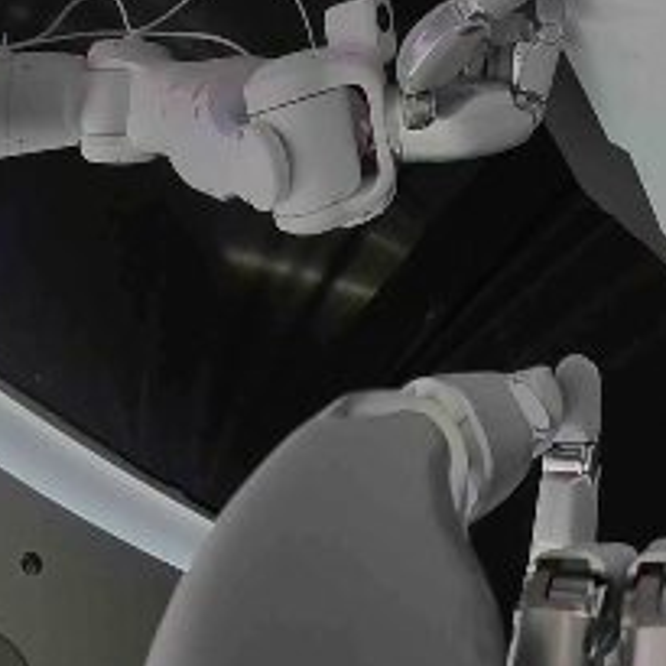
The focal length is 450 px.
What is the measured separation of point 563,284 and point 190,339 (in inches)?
39.95

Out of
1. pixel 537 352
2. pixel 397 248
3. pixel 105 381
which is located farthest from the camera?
pixel 105 381

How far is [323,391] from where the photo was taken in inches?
54.49

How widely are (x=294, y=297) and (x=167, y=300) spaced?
35.7cm

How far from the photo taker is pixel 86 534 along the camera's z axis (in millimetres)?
1504

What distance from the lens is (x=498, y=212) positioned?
3.450ft

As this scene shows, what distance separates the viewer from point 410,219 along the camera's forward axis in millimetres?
1090

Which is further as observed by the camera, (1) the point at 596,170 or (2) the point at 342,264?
(2) the point at 342,264

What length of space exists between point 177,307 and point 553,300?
3.229ft

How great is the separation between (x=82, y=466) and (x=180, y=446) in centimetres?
43.2

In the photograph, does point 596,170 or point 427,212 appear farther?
point 427,212

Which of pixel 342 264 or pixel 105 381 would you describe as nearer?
pixel 342 264

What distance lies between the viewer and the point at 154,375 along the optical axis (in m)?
1.397

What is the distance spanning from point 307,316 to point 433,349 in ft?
1.217

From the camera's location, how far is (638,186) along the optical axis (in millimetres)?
365

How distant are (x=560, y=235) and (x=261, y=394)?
3.079 ft

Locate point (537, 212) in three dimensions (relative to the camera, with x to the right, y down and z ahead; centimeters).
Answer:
(48.7, -26.5, 103.2)

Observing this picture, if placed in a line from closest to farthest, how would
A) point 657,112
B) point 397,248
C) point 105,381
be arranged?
1. point 657,112
2. point 397,248
3. point 105,381

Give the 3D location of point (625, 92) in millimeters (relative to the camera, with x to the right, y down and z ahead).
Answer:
(180, -146, 248)

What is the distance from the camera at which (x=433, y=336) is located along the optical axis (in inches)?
49.22

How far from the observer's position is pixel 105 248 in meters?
1.167

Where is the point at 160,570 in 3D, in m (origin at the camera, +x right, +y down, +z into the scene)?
(-0.679, 0.646, 1.529)

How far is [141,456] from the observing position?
161.7 centimetres
